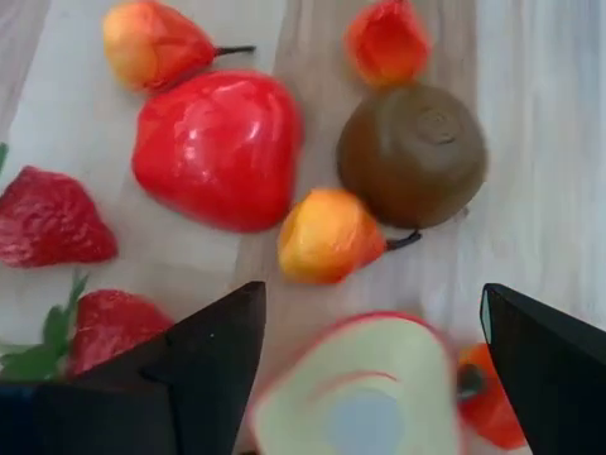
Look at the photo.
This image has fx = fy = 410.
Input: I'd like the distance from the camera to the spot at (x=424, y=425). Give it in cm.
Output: That's 10.6 centimeters.
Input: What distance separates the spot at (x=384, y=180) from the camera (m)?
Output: 0.128 meters.
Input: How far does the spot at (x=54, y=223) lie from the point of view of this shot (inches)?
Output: Around 4.9 inches.
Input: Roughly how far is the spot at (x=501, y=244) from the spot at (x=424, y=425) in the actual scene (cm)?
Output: Just about 7.3 centimeters.
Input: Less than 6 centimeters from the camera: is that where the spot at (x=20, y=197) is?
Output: No.
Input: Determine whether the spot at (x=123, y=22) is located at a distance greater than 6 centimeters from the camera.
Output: Yes.
